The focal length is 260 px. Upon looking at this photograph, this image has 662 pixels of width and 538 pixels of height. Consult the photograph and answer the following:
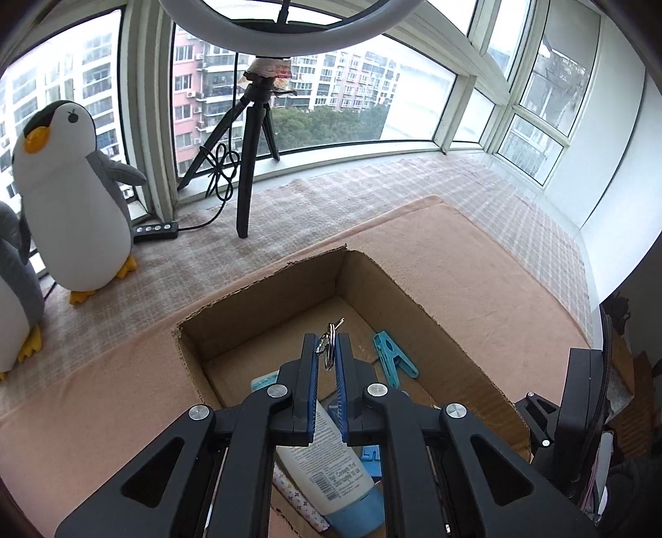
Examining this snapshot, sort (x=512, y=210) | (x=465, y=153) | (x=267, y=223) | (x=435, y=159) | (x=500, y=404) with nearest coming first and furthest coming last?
(x=500, y=404) → (x=267, y=223) → (x=512, y=210) → (x=435, y=159) → (x=465, y=153)

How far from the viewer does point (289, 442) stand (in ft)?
0.214

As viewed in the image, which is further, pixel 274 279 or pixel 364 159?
pixel 364 159

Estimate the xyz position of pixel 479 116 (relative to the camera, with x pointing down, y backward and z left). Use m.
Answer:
(-0.807, -0.941, -0.784)

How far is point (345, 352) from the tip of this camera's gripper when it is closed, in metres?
0.028

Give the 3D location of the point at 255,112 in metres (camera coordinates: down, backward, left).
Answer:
(-0.183, -0.238, 0.080)

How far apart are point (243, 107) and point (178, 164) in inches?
5.45

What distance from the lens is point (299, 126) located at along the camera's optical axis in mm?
420

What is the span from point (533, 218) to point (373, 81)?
2.145 feet

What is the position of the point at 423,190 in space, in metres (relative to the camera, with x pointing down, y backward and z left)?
(-0.178, -0.493, -0.208)

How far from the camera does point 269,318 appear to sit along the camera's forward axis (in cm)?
20.8

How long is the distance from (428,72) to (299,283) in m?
0.717

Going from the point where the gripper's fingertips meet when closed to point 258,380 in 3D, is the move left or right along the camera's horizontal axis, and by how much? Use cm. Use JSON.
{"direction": "left", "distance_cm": 4.8}

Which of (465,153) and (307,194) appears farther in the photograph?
(465,153)

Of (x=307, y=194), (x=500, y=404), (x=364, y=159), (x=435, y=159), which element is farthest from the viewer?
(x=435, y=159)

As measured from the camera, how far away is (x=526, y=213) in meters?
0.625

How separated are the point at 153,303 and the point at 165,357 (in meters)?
0.065

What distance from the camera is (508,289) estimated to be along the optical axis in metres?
0.337

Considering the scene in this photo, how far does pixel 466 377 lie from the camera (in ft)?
0.569

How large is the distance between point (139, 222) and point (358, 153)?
459 millimetres

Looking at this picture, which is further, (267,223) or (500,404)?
(267,223)

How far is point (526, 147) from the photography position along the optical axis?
1001 mm

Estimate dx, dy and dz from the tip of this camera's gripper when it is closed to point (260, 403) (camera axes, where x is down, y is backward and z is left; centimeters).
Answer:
(0.5, 6.0, 2.0)

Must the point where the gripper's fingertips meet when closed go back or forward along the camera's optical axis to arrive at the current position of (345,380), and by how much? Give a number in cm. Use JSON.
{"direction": "back", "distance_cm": 4.4}

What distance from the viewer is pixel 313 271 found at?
0.695 feet

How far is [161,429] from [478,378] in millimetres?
255

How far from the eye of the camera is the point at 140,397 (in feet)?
0.500
